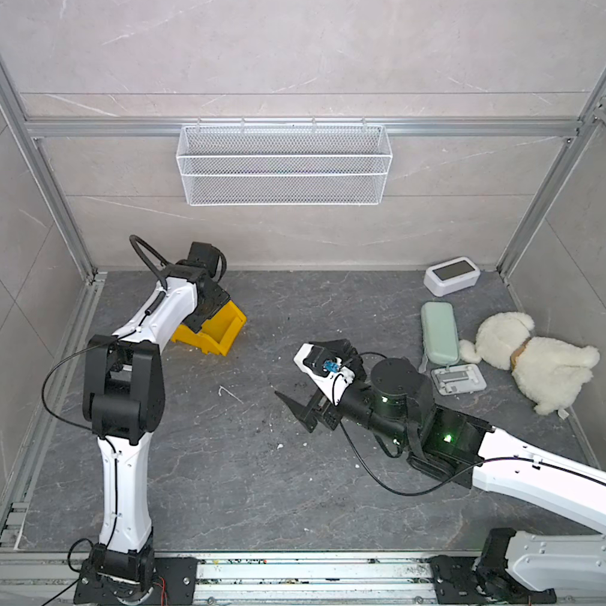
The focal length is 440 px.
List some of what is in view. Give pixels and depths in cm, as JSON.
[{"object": "white plush toy dog", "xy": [551, 372], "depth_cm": 91.9}, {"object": "white box with grey screen", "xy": [449, 276], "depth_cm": 116.0}, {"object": "mint green case", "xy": [440, 330], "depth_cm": 106.2}]
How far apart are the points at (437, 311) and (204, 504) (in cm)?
70.5
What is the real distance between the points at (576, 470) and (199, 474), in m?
0.65
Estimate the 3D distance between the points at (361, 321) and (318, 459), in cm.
38.1
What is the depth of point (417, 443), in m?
0.54
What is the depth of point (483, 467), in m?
0.50
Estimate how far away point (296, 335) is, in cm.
108.9
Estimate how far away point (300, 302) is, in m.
1.16
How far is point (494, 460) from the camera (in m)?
0.50
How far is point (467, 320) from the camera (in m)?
1.13
